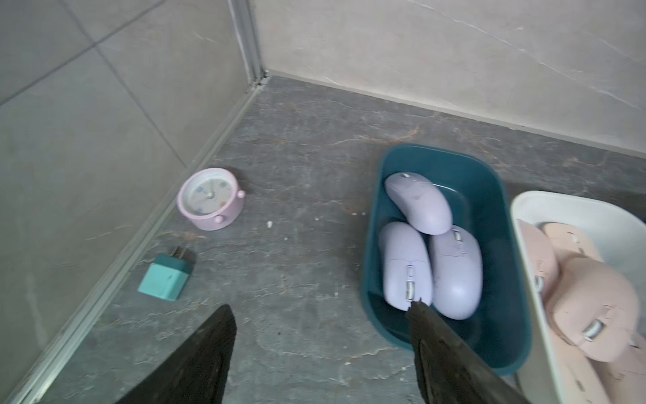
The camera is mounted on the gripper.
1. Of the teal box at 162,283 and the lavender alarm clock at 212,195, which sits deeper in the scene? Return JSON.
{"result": "lavender alarm clock"}
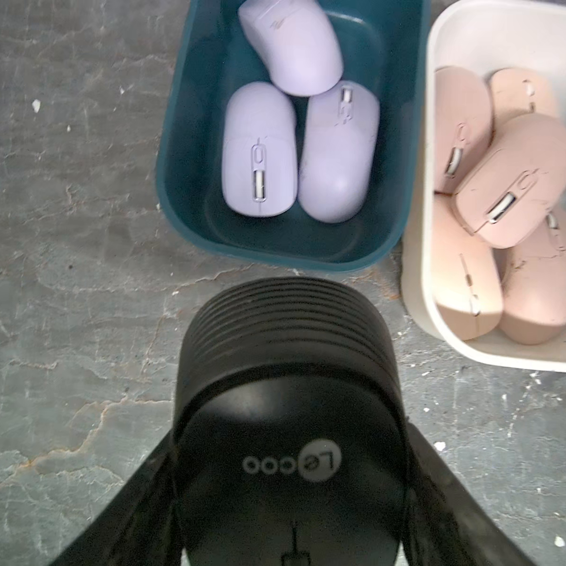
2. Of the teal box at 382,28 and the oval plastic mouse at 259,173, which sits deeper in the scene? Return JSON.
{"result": "teal box"}
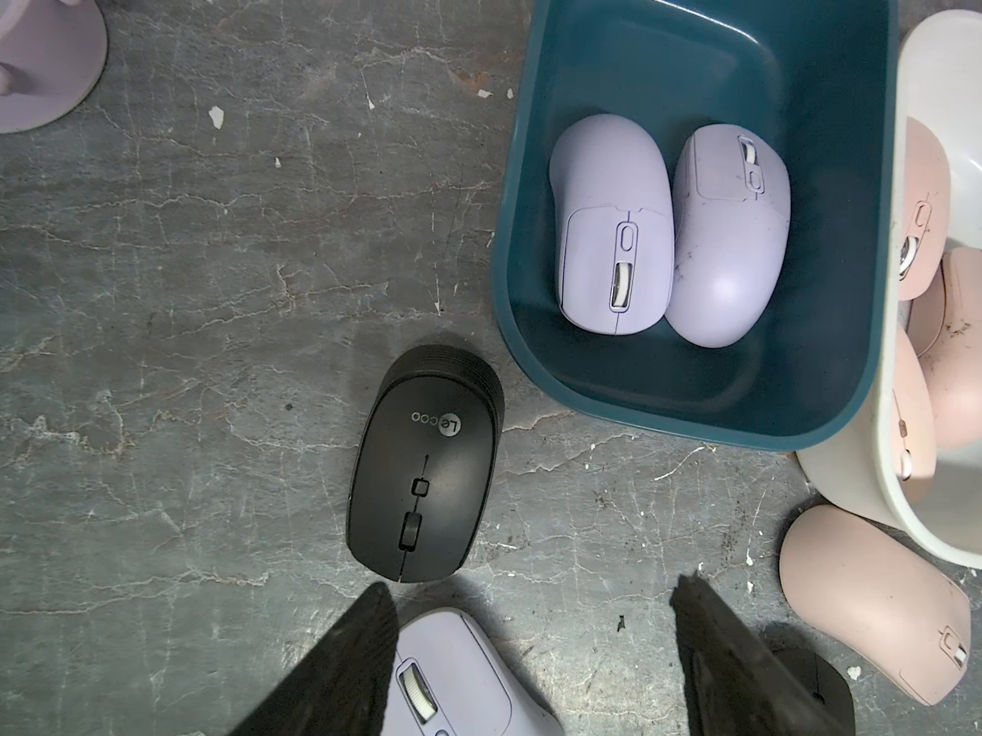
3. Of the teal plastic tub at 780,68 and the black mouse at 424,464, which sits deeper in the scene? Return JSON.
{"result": "teal plastic tub"}
